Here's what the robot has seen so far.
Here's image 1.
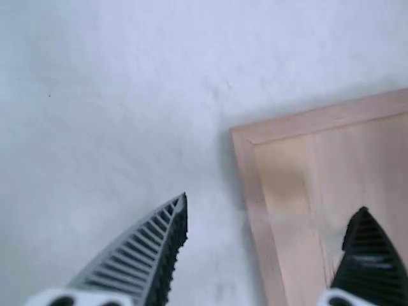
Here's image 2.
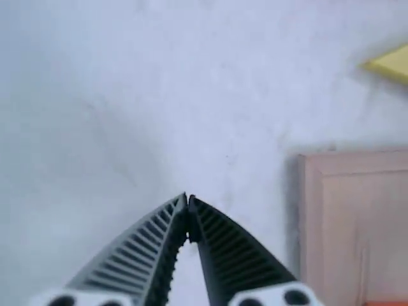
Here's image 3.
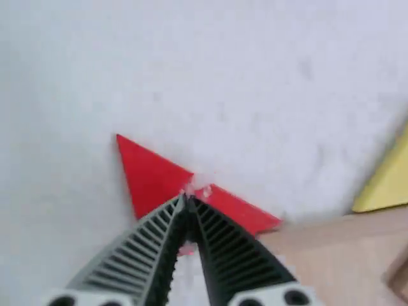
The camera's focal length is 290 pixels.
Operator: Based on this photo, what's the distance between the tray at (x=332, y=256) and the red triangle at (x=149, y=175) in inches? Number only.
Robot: 3.9
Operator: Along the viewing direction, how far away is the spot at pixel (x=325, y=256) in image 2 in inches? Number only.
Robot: 5.9
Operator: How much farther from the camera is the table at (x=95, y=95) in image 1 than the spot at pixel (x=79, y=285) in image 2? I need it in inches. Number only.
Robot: 2.4
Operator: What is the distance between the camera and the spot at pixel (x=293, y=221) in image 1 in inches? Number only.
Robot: 5.5
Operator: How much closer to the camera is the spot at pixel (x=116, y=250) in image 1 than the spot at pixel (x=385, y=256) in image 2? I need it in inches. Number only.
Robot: 2.3
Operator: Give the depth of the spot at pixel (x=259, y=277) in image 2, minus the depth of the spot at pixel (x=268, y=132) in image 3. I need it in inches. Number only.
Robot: -2.6
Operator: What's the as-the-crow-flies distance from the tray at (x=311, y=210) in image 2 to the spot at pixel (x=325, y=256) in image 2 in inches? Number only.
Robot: 1.0
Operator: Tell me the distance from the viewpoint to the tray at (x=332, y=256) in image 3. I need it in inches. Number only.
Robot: 5.6
